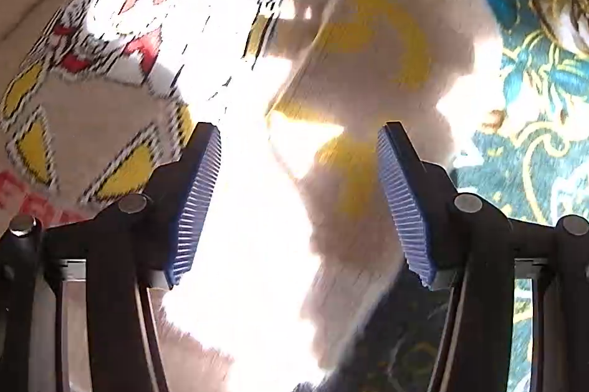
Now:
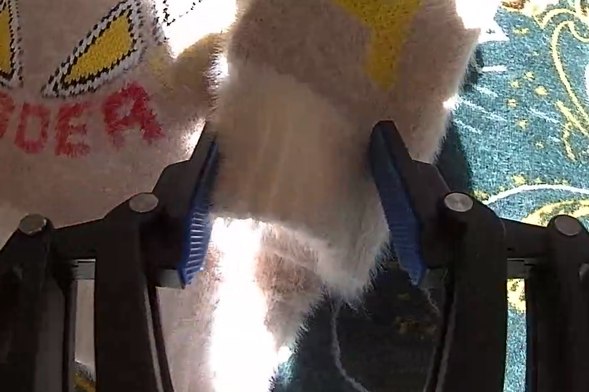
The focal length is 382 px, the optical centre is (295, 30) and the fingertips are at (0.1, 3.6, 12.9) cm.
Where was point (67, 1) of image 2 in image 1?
[93, 122]
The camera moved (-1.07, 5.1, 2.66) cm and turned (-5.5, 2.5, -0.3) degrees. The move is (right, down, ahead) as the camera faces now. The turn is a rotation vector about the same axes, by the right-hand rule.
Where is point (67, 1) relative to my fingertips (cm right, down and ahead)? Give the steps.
Match in image 1: (93, 122)
Lens distortion: too large to triangulate
Estimated depth ~ 17.6 cm
Right of the camera ~ -12.1 cm
Down from the camera ~ -1.5 cm
Offset = (right, down, depth) - fingertips = (-12.1, -1.5, 17.6) - (0.1, 3.6, 12.9) = (-12.2, -5.1, 4.7) cm
Between the fingers? no
